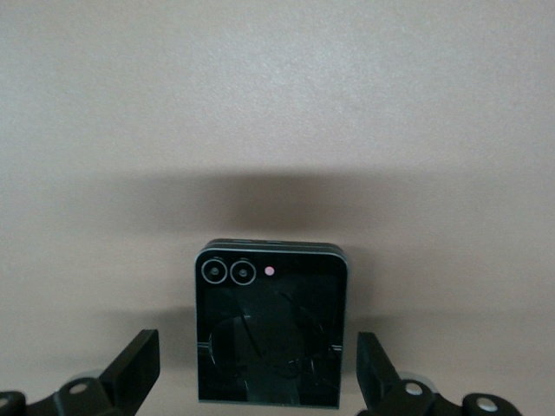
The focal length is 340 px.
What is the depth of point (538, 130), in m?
0.148
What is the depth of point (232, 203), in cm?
16.1
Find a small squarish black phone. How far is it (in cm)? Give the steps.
Location: (270, 296)
Opposite edges: (197, 319), (342, 326)
Span in pixels = sqrt((342 - 197)^2 + (326 - 319)^2) = 145 px
Actual span: about 6.8 cm
Distance = focal length * actual span / span in pixels = 340 * 6.8 / 145 = 15.9 cm
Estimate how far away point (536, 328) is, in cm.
16.8
